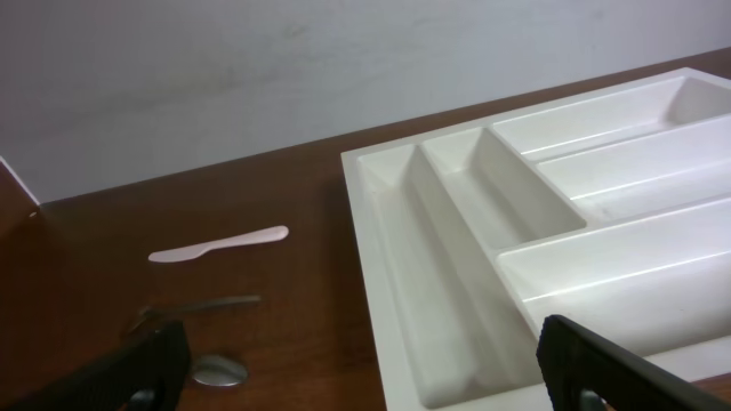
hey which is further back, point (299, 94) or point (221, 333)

point (299, 94)

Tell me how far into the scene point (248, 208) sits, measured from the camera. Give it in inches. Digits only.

18.9

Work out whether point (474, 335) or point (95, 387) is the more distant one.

point (474, 335)

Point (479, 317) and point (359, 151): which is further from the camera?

point (359, 151)

